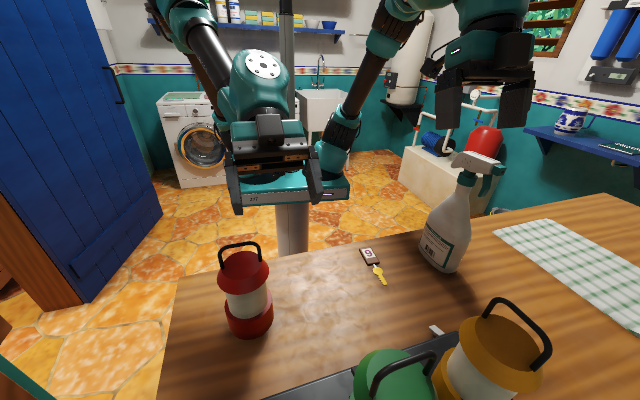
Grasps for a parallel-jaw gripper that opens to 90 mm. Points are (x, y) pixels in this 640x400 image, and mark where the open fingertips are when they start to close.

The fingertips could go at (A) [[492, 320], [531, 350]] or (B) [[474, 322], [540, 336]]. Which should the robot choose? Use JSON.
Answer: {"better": "B", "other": "too_narrow"}

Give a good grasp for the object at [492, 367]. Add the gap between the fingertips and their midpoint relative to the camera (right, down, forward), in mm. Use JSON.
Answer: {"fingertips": [[471, 303], [561, 374]], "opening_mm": 84, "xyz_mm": [195, 138, 254]}

